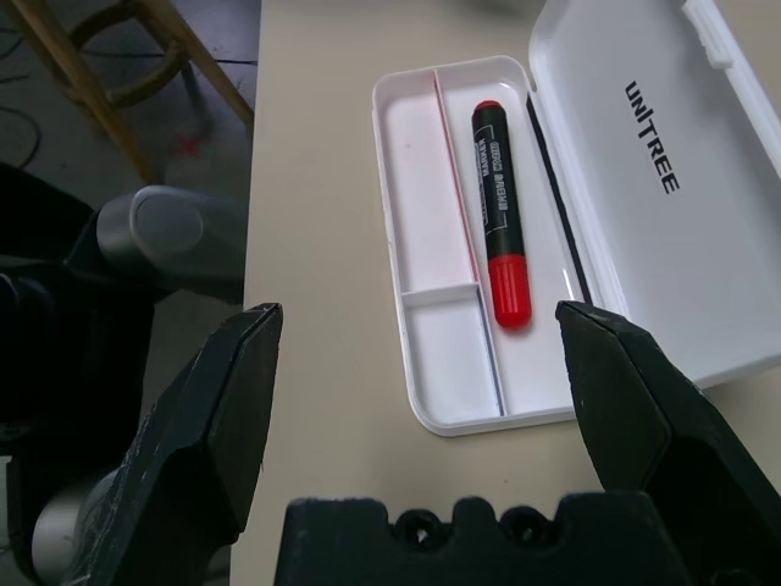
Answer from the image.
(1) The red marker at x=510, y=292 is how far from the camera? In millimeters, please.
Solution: 217 millimeters or so.
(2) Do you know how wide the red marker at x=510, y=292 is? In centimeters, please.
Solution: Best guess: 1.6 centimeters.
